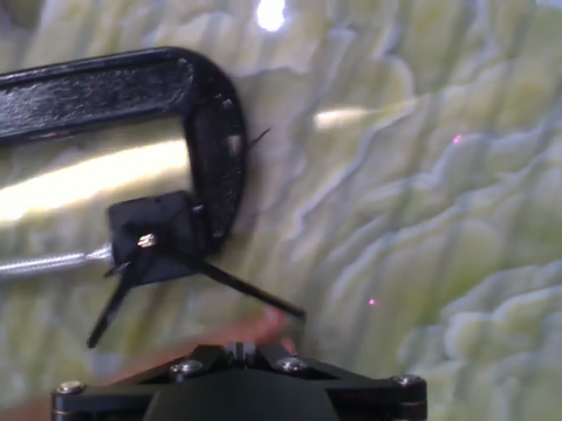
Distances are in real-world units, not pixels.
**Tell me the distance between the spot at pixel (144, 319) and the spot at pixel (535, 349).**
Straight line: 262 millimetres.

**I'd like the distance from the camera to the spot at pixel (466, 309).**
About 363 millimetres.

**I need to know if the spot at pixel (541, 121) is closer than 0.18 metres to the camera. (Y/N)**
N

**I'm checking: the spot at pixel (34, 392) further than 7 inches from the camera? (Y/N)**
Y

